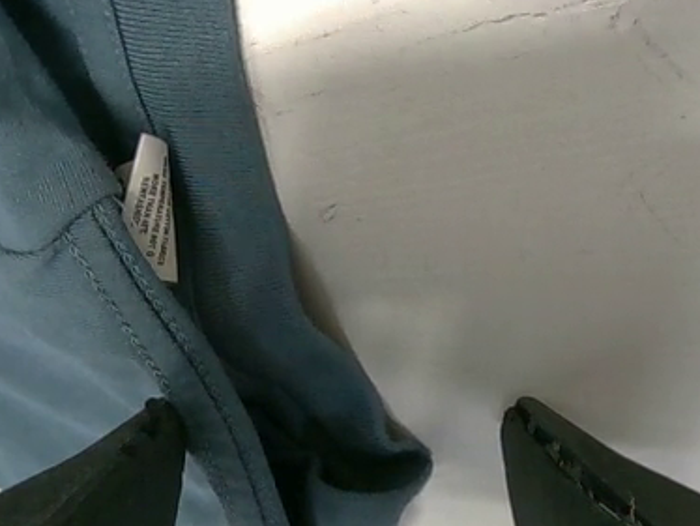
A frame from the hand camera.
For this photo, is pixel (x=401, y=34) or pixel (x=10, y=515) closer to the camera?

Pixel (x=10, y=515)

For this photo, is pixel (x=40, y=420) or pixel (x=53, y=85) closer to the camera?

Pixel (x=53, y=85)

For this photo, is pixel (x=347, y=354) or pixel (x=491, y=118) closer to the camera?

Pixel (x=491, y=118)

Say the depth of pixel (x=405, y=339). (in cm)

14.9 cm

